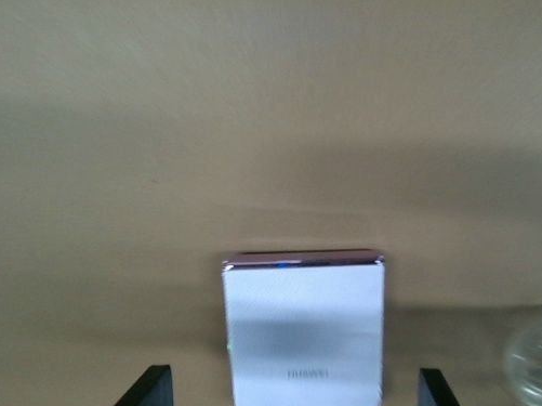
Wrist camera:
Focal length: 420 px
Question: The gripper tips — how far from the phone near (304,338)? No need to be exact.
Answer: Around 5 centimetres

